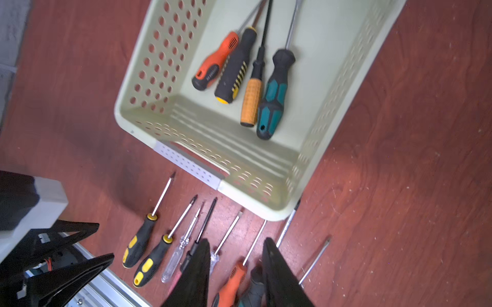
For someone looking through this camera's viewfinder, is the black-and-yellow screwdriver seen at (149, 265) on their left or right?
Left

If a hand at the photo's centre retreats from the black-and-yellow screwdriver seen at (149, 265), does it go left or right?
Right

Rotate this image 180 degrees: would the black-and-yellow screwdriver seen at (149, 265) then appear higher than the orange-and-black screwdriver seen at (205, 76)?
Yes

